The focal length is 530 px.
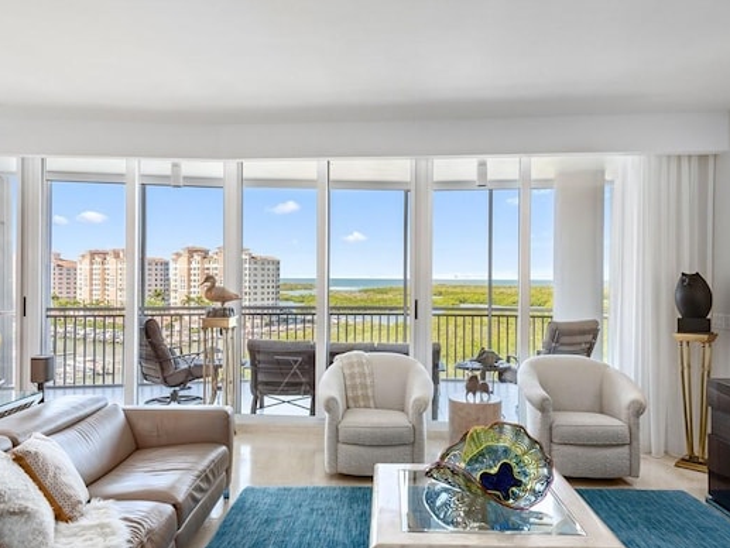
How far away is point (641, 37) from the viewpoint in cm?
280

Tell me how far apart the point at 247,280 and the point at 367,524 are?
2.66 m

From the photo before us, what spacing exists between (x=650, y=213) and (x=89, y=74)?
426cm

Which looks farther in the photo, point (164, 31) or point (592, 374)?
point (592, 374)

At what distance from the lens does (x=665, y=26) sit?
8.74ft

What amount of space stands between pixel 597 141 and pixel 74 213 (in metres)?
4.65

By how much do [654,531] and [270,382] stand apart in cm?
324

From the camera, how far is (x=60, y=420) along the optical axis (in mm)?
2770

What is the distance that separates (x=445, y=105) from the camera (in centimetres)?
396

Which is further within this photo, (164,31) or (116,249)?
(116,249)

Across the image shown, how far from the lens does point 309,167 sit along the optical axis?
4948mm

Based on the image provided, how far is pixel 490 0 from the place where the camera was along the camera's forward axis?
2.44 meters

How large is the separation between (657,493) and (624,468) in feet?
0.77

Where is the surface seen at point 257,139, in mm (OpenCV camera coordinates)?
(-917, -1157, 4564)

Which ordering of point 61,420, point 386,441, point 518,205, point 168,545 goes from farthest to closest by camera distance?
point 518,205
point 386,441
point 61,420
point 168,545

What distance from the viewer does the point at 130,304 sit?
16.1ft

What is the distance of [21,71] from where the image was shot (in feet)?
11.4

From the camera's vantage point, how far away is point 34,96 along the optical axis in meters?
3.97

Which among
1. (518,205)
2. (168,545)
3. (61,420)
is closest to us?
(168,545)

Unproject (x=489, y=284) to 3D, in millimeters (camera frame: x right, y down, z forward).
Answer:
(1124, 94, 4762)

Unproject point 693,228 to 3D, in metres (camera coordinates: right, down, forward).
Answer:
(2.65, -0.37, 4.19)

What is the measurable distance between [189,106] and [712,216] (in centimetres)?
421

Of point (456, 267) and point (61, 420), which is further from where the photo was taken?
point (456, 267)
